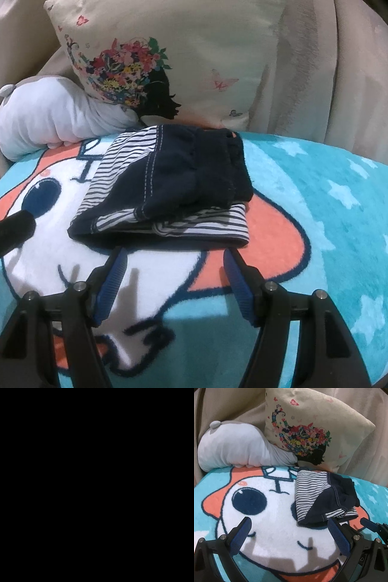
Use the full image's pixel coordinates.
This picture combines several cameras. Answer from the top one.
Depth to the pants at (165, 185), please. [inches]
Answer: About 5.7 inches.
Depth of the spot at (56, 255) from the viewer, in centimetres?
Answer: The spot at (56, 255) sits about 14.7 centimetres away.
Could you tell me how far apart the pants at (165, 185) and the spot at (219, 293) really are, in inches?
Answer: approx 3.8 inches
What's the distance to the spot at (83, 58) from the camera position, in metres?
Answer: 0.189 metres.
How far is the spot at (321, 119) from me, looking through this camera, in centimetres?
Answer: Roughly 26.9 centimetres.
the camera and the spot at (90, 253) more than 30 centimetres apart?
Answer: No.
